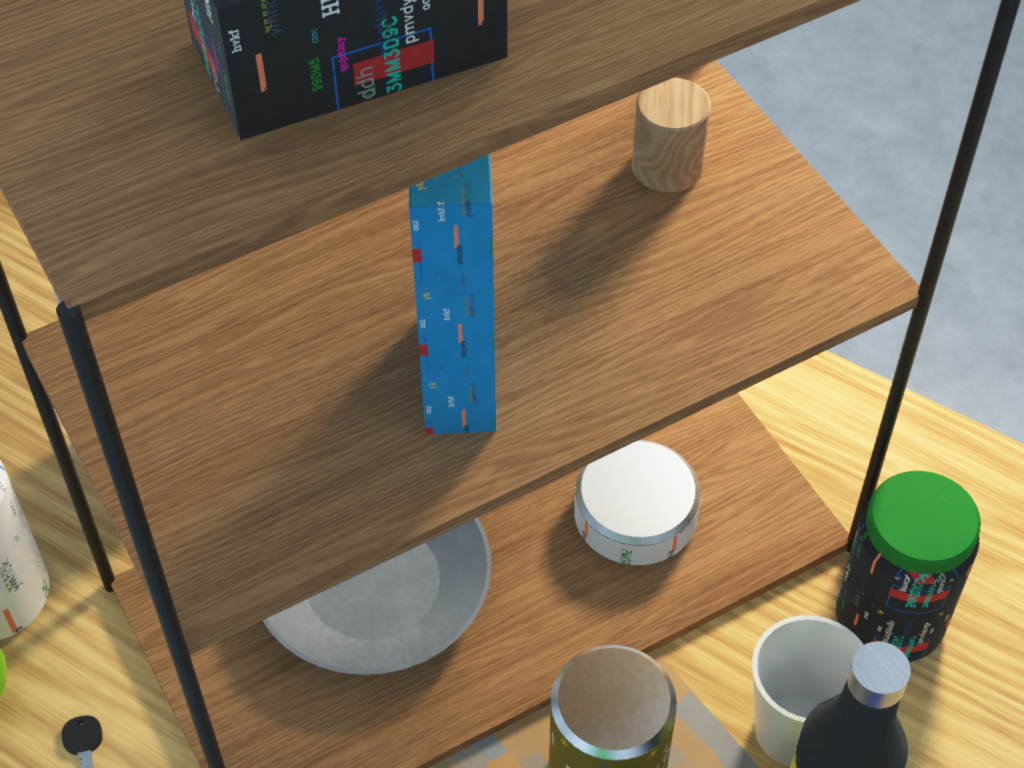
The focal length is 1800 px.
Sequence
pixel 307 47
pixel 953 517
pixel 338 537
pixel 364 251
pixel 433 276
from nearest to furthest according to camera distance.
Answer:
pixel 307 47, pixel 433 276, pixel 338 537, pixel 364 251, pixel 953 517

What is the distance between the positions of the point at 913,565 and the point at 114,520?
1.568 feet

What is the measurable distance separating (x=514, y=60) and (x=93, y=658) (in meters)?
0.616

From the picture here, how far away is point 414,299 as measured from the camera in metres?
1.014

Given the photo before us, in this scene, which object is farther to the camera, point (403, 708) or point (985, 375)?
point (985, 375)

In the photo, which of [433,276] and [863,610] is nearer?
[433,276]

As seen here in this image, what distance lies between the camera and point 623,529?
1198mm

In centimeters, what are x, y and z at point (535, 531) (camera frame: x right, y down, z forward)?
(1.6, 10.2, 123.8)

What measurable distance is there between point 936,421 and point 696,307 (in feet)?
1.196

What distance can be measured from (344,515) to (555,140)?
0.289 meters

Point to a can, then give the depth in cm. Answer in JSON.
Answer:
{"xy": [611, 711], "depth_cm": 104.9}

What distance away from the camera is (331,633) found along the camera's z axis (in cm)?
118.6

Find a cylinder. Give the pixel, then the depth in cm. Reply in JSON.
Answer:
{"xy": [670, 135], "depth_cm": 102.2}

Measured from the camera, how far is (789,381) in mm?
1326

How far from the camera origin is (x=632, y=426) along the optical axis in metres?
0.963

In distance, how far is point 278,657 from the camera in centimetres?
118.2

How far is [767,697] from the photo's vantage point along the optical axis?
3.544ft

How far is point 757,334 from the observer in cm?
99.9

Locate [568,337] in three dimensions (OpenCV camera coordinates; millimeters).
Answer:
(31, -26, 998)
